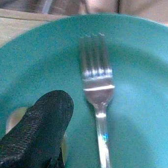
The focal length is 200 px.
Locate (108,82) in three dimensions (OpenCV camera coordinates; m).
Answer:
(0.020, -0.001, 0.157)

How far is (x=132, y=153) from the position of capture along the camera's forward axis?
13.7 cm

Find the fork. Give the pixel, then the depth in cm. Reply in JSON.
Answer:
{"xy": [96, 109], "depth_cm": 14.9}

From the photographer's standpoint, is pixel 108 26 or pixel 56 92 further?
pixel 108 26

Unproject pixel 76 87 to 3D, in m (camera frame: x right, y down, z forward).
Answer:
(-0.005, 0.003, 0.163)

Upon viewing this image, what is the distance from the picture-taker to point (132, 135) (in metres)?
0.142

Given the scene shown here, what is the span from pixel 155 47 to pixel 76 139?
0.298 feet

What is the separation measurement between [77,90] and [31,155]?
0.101m

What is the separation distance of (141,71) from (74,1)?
1.870ft

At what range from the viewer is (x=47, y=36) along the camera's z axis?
167 mm

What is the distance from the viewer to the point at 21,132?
68 mm

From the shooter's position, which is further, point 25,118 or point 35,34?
point 35,34

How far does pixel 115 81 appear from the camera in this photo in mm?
160

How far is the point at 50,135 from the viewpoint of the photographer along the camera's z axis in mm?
76

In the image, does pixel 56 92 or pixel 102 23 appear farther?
pixel 102 23

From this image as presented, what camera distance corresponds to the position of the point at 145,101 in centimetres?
15.0

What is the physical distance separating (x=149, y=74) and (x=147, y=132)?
0.146ft

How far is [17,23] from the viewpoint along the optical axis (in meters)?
0.217
